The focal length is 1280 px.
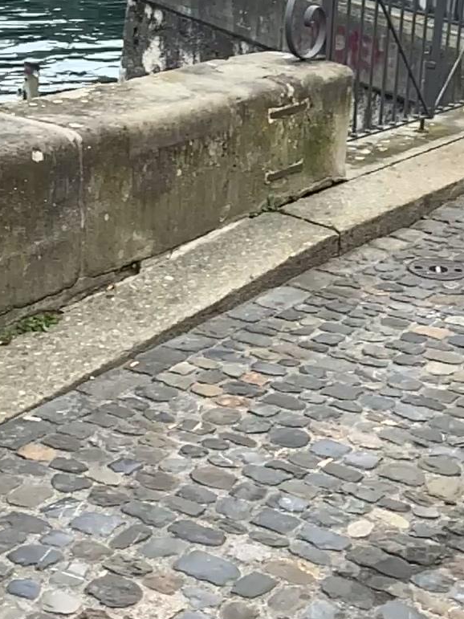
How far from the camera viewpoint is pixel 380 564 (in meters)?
2.77

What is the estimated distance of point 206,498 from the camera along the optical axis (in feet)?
10.0

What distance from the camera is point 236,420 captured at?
344 centimetres

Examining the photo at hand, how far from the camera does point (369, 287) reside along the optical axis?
440 cm

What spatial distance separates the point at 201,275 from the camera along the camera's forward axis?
4336 mm

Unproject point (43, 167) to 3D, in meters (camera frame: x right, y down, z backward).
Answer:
(-0.55, -0.42, -3.89)

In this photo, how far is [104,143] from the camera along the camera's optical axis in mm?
4088

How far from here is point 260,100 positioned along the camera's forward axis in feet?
16.0

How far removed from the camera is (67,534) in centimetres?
288

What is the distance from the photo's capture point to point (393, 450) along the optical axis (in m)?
3.27
